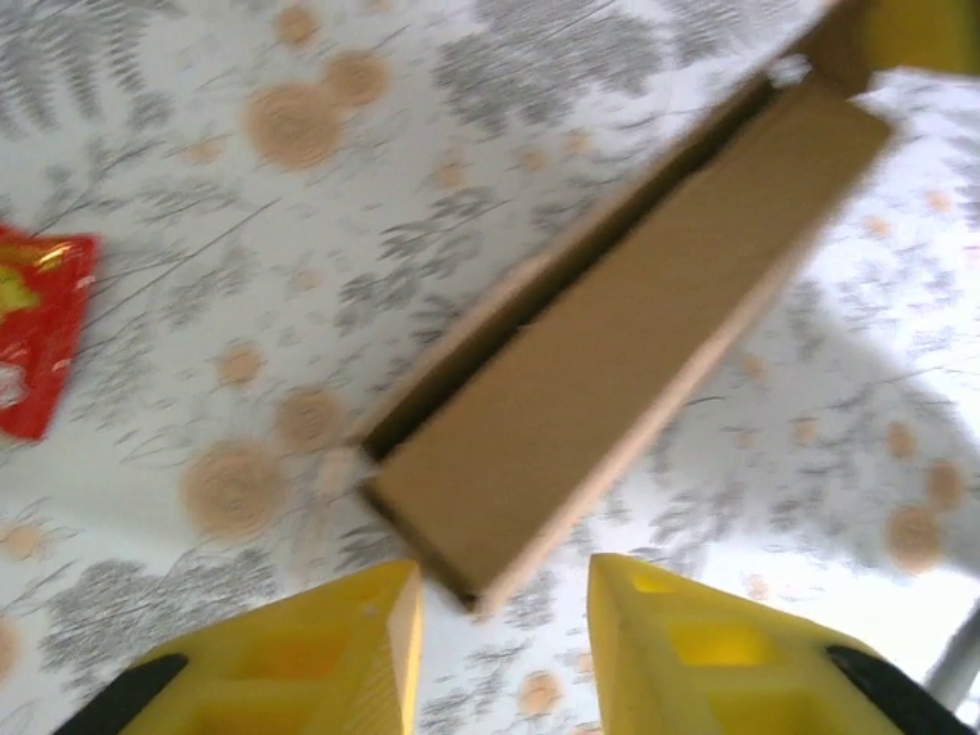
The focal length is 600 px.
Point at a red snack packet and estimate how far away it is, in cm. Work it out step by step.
Location: (46, 271)
Edge pixels: (48, 424), (49, 238)
Apparent span = √((49 − 48)² + (424 − 238)²) = 186 px
True span ≈ 7.5 cm
Distance = focal length × true span ÷ apparent span = 600 × 7.5 ÷ 186 = 24.2 cm
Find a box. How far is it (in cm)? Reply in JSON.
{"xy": [553, 383], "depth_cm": 14.8}
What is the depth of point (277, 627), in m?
0.071
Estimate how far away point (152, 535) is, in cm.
24.1
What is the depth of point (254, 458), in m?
0.256
